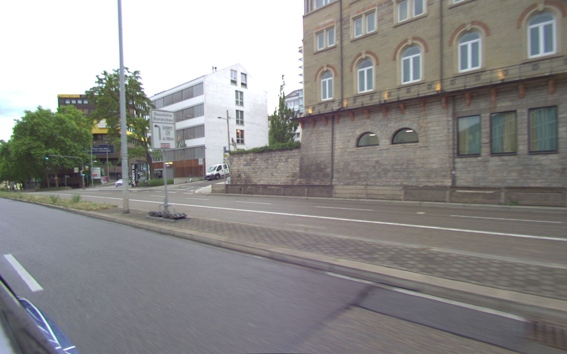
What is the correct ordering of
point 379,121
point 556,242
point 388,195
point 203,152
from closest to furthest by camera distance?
1. point 556,242
2. point 388,195
3. point 379,121
4. point 203,152

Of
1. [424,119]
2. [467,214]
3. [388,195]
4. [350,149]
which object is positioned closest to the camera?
[467,214]

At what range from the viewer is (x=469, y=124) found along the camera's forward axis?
17.0 m

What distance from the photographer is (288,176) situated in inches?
1020

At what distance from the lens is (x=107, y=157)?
74.3 metres

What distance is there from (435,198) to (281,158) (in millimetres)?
14388

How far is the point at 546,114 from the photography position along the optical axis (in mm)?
14801

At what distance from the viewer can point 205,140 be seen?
46435mm

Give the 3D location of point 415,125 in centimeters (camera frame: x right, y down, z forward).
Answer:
(866, -312, 1869)

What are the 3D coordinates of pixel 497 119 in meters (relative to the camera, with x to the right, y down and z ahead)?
(11.98, -3.01, 16.18)

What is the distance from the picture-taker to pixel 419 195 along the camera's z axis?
15.1 meters

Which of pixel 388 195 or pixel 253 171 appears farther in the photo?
pixel 253 171

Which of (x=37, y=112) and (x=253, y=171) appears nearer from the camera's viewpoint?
(x=253, y=171)

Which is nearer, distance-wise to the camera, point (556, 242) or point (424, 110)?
point (556, 242)

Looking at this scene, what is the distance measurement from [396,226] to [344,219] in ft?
5.99

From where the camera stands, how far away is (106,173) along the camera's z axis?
74.7 meters

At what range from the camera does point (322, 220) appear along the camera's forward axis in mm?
9376

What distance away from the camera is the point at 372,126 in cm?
2052

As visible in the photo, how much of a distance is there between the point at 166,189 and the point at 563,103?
32.4m

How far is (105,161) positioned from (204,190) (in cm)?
6292

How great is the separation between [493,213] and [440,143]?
7.76 meters

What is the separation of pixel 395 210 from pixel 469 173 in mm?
8246

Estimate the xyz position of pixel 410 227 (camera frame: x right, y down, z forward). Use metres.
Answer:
(3.50, 1.33, 7.87)
